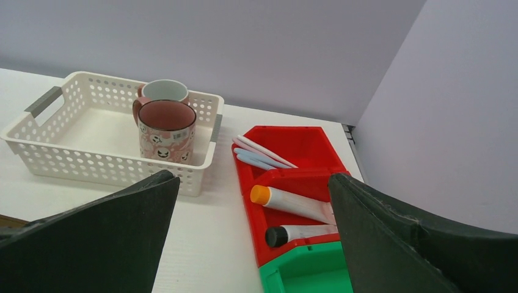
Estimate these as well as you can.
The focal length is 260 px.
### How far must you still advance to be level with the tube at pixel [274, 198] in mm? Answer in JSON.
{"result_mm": 110}

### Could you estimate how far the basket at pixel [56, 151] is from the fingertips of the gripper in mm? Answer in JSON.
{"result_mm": 363}

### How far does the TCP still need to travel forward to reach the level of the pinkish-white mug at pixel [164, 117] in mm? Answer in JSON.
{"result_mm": 207}

